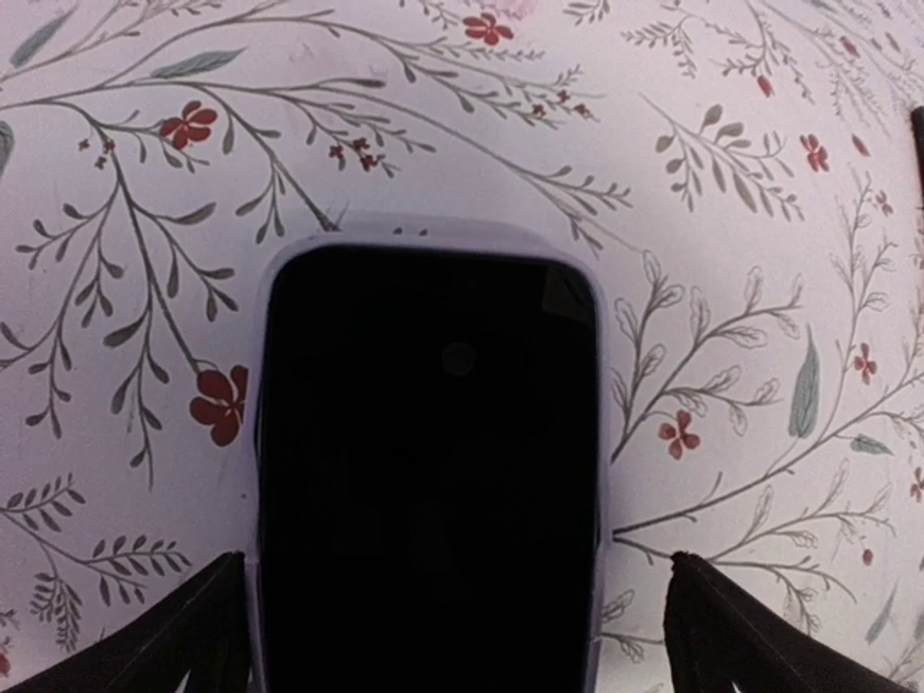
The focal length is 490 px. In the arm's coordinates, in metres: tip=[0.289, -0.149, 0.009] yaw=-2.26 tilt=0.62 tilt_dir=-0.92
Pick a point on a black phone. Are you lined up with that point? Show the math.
Black phone: at (428, 446)
Spot straight below the gripper: (456, 583)
Gap right in the picture ≈ -0.006 m
Gap up in the picture ≈ 0.030 m
Picture right, in the arm's axes = (cos(yaw), sin(yaw)) = (cos(-2.26), sin(-2.26)) = (-0.636, -0.772)
Picture up, in the arm's axes = (-sin(yaw), cos(yaw)) = (0.772, -0.636)
Move = gap right * picture right + gap up * picture up = -0.006 * (-0.636, -0.772) + 0.030 * (0.772, -0.636) = (0.027, -0.014) m
Target = tip + move = (0.289, -0.149) + (0.027, -0.014) = (0.316, -0.163) m
Distance to move = sqrt(0.027^2 + (-0.014)^2) = 0.030 m
Lined up (within 0.02 m)? 0.030 >= 0.02, so no
